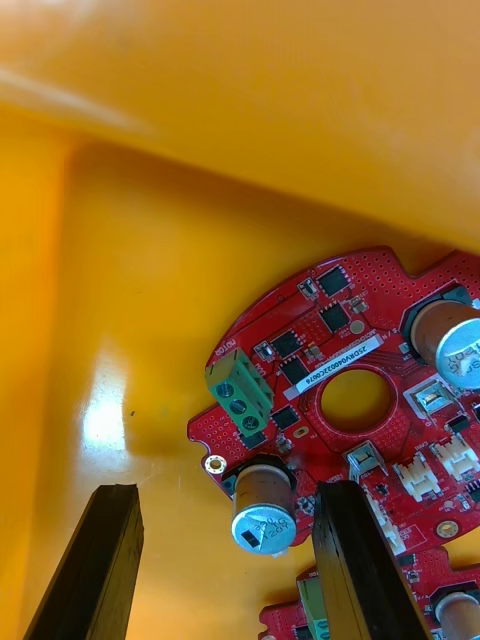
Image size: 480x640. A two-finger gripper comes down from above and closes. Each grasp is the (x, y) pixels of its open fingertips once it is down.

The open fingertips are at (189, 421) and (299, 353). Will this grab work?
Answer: Yes

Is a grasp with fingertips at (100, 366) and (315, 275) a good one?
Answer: No

